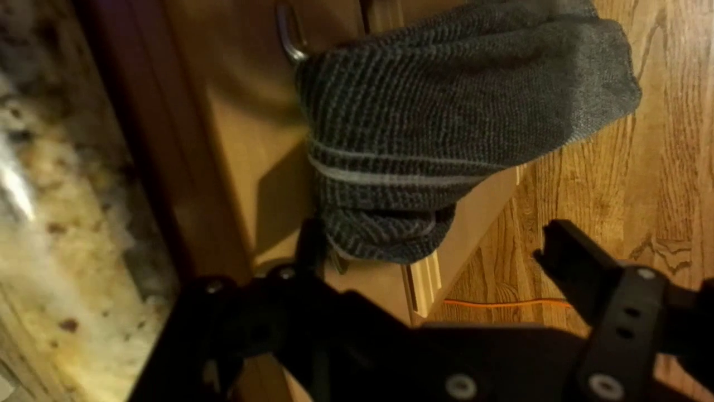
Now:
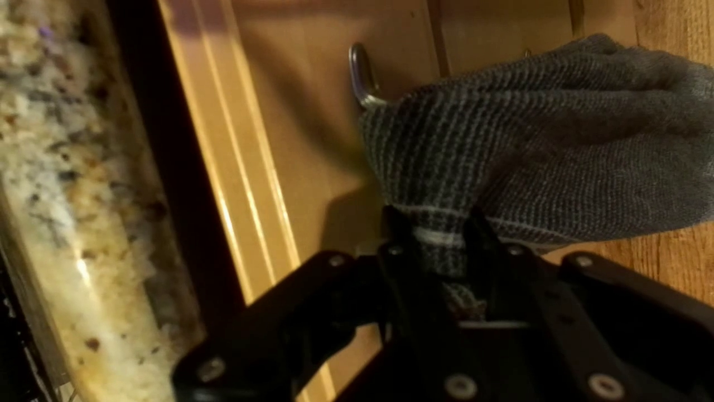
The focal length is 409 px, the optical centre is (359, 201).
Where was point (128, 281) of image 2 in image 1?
[106, 255]
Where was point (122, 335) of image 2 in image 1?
[104, 313]
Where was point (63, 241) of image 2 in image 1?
[21, 214]
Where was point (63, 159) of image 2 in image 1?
[13, 116]
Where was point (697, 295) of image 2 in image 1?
[585, 228]
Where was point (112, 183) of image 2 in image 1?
[78, 144]
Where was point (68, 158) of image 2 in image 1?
[19, 115]
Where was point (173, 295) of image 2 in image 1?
[154, 266]
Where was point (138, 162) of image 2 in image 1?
[102, 118]
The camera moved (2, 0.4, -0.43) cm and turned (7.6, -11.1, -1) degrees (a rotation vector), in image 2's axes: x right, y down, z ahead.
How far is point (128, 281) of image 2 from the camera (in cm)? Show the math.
In image 1: (106, 255)
Lens distortion: small
Without the rotation = (106, 255) rotated by (-7.6, 11.1, 1) degrees = (199, 300)
Disparity in x = 199 - 128 = 71 px
Pixels from centre = 199 - 359 = -160 px
Depth = (focal length * move right - pixels from centre * move ahead) / disparity = (409 * 2 - (-160) * (-0.43)) / 71 = (818 - 68.8) / 71 = 749.2 / 71 = 10.6 cm
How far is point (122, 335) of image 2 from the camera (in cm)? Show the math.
In image 1: (104, 313)
Lens distortion: small
Without the rotation = (104, 313) rotated by (-7.6, 11.1, 1) degrees = (193, 356)
Disparity in x = 193 - 122 = 71 px
Pixels from centre = 193 - 359 = -166 px
Depth = (focal length * move right - pixels from centre * move ahead) / disparity = (409 * 2 - (-166) * (-0.43)) / 71 = (818 - 71.38) / 71 = 746.62 / 71 = 10.5 cm
